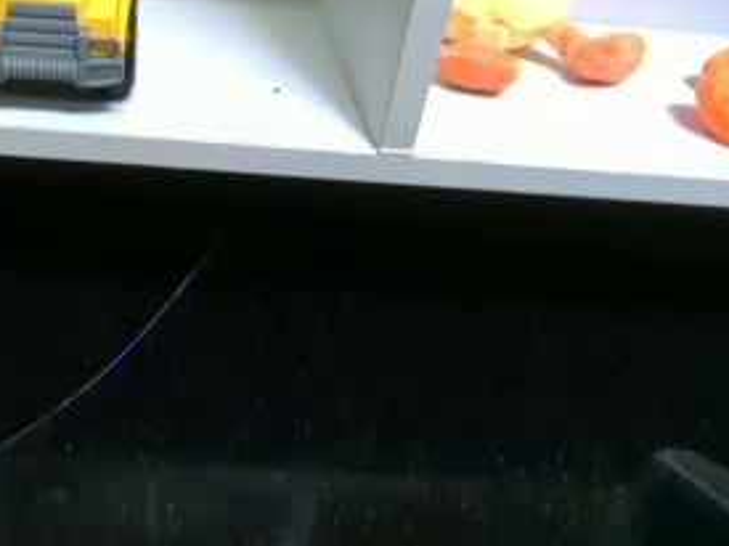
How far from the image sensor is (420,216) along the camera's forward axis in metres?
0.468

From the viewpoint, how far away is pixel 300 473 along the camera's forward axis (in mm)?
308

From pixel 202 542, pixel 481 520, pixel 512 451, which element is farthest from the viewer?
pixel 512 451

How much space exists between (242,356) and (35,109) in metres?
0.129

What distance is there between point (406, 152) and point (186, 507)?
5.80 inches

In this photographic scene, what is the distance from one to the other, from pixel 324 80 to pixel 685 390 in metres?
0.199

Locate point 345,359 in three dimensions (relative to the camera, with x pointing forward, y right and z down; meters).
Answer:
(0.363, -0.009, 0.035)

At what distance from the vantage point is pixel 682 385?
1.322ft

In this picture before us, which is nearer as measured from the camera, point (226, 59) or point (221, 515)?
point (221, 515)

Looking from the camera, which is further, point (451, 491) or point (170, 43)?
point (170, 43)

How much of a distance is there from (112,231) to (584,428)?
0.719 feet

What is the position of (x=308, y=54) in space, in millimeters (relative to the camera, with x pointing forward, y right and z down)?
(372, -25, -94)

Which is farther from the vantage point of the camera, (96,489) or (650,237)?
(650,237)

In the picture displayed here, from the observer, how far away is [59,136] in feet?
0.923

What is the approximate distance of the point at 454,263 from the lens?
17.33 inches

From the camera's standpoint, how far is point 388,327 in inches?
15.28

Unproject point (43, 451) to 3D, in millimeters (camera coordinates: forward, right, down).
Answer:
(285, -110, 63)

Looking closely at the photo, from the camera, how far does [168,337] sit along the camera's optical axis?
0.347 m

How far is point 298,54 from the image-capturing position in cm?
37.0

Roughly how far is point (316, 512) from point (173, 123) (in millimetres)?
144

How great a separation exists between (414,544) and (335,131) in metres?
0.147

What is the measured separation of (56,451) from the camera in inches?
11.26

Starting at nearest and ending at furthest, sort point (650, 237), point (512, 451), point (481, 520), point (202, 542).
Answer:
point (202, 542)
point (481, 520)
point (512, 451)
point (650, 237)
